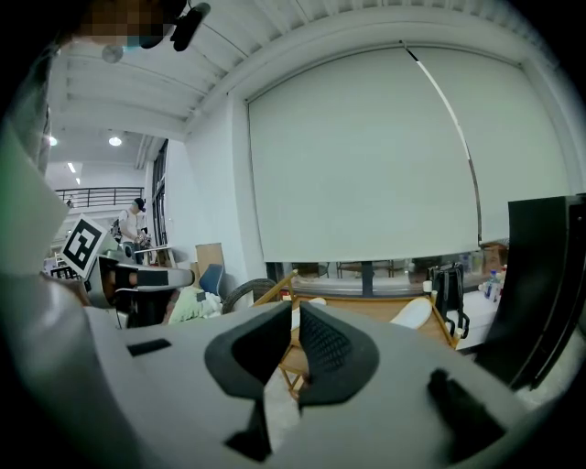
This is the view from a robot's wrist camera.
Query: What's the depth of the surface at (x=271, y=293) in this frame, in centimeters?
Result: 56.5cm
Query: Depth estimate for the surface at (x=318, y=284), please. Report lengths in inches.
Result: 54.0in
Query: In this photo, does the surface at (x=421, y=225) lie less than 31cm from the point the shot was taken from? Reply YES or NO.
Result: NO
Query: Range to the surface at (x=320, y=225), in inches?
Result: 40.1in
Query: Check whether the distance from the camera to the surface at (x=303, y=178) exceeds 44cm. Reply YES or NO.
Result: YES
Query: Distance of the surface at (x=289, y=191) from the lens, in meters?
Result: 1.114m
